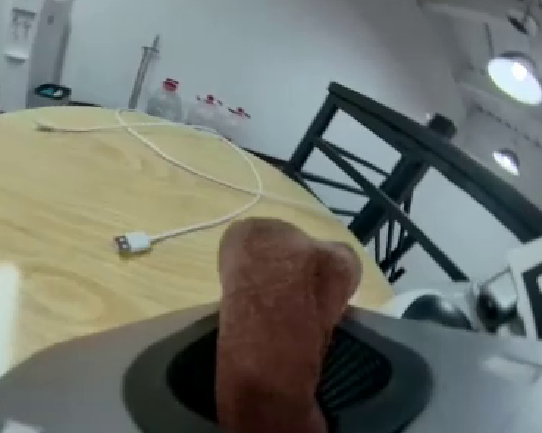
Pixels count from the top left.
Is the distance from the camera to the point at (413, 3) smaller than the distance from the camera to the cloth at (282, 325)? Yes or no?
No
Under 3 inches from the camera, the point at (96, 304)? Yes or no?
No
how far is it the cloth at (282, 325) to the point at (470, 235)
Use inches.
Around 157.7 inches
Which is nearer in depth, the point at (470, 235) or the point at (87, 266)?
The point at (87, 266)
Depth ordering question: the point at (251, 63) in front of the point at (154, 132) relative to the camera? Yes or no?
No
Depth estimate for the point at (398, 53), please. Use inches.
Around 65.0 inches
